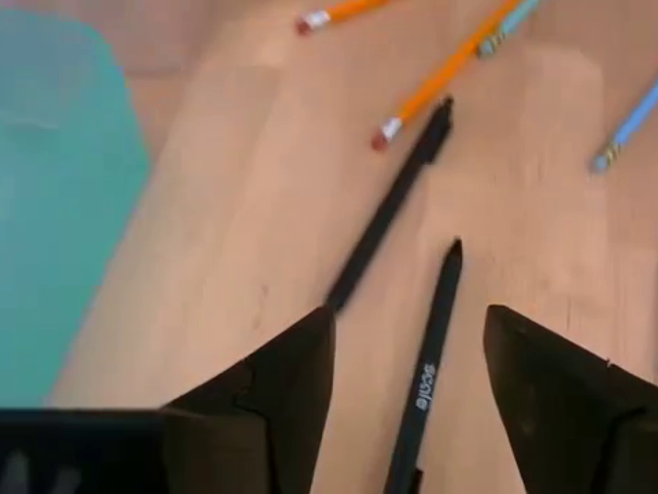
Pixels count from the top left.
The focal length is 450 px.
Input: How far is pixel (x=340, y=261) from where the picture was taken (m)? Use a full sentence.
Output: From where the picture was taken, pixel (x=340, y=261) is about 0.210 m away.
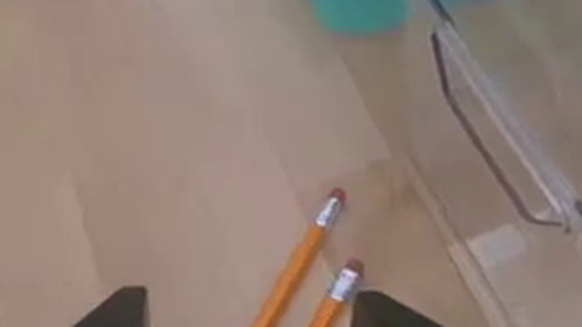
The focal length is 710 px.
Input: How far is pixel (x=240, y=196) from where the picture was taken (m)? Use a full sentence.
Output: From where the picture was taken, pixel (x=240, y=196) is about 0.316 m away.
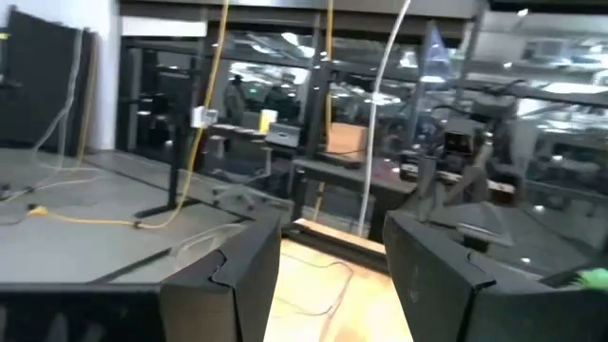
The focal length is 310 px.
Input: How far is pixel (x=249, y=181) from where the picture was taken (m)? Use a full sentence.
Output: From where the picture was taken, pixel (x=249, y=181) is about 3.645 m away.
